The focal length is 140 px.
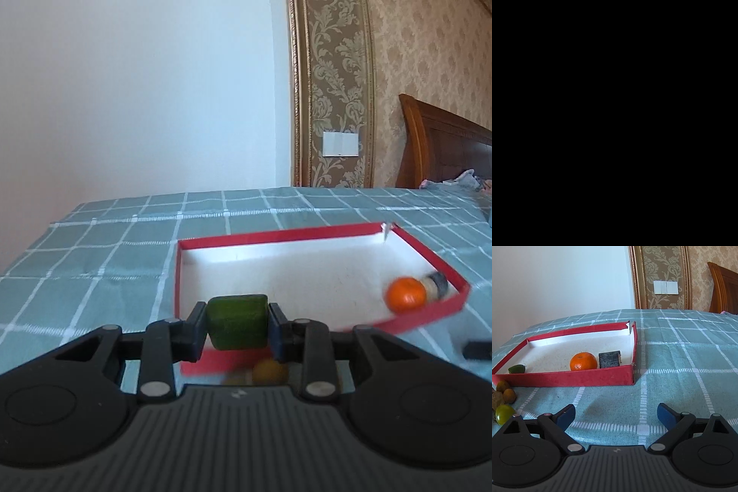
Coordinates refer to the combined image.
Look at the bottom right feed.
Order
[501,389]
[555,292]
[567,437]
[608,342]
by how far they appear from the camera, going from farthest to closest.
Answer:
[555,292] > [608,342] > [501,389] > [567,437]

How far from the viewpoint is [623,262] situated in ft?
2.38

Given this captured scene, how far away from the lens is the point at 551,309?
2.738 feet

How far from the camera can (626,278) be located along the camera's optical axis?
31.00 inches

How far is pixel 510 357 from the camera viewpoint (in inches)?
11.95

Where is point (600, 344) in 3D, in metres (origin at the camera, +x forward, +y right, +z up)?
(0.324, -0.032, 0.056)

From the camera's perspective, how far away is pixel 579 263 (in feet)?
2.29

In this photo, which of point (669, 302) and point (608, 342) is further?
point (669, 302)

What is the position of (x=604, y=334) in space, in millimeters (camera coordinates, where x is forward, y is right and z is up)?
(353, -27, 88)

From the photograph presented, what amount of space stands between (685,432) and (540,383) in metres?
0.22

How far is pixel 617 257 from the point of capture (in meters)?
0.70

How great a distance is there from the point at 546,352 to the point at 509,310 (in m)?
0.84

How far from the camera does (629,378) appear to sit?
195mm

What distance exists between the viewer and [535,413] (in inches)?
6.91

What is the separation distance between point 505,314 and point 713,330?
123.6 centimetres

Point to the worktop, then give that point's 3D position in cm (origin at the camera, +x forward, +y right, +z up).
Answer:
(694,363), at (22.8, 14.2, 1.0)

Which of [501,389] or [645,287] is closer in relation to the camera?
[501,389]

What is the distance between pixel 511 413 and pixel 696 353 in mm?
338
